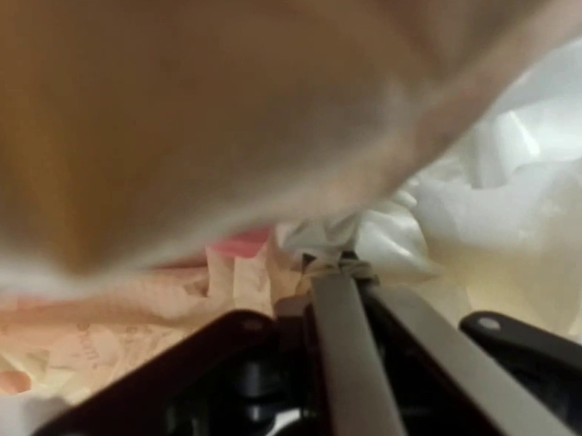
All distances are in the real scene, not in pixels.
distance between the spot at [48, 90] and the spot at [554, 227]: 5.8 inches.
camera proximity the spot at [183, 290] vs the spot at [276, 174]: The spot at [276, 174].
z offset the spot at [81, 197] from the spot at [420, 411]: 2.5 inches.
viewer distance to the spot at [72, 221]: 6.6 inches.
